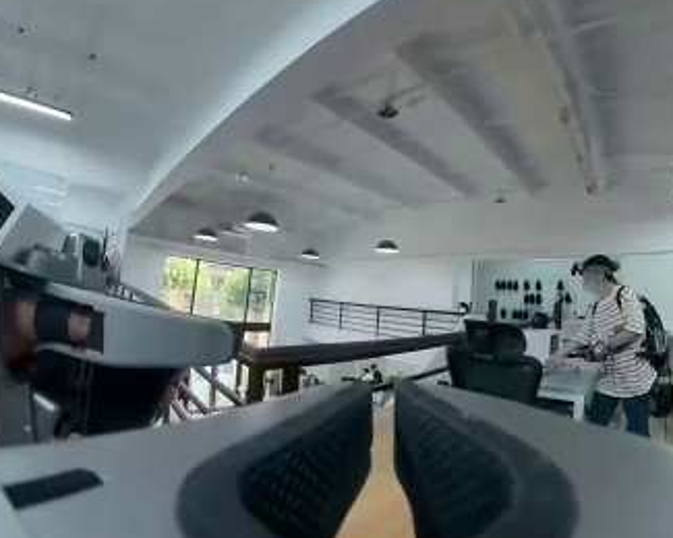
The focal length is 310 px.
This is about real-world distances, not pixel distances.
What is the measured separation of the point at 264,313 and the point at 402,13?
7.32 meters

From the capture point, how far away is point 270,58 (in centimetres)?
143.3

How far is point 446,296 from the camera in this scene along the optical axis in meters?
6.58

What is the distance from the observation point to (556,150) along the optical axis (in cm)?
377.5

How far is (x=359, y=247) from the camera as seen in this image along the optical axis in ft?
25.23

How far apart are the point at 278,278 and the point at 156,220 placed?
3050mm

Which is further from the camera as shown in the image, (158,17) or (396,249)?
(396,249)

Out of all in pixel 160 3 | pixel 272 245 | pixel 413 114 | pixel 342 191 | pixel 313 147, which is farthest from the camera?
pixel 272 245

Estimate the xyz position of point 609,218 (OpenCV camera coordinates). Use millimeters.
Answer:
(4974, -822, 4387)

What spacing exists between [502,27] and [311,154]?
138.37 inches

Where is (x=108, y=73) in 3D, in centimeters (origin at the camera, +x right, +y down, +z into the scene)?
(-306.6, -240.9, 322.1)

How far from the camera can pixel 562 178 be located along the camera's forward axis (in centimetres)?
464.9

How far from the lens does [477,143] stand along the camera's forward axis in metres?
4.18

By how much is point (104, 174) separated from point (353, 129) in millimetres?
3872

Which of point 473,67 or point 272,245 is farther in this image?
point 272,245

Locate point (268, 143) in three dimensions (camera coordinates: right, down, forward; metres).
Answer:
(-1.109, -1.936, 4.668)

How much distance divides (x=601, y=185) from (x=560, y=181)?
2.578 ft

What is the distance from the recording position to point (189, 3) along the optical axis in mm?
2133

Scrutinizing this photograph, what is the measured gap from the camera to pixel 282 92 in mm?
1343

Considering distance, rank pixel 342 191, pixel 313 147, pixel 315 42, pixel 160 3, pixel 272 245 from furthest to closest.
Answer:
1. pixel 272 245
2. pixel 342 191
3. pixel 313 147
4. pixel 160 3
5. pixel 315 42

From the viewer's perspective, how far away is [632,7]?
123.4cm

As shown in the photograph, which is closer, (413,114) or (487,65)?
(487,65)

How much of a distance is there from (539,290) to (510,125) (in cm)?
403.4
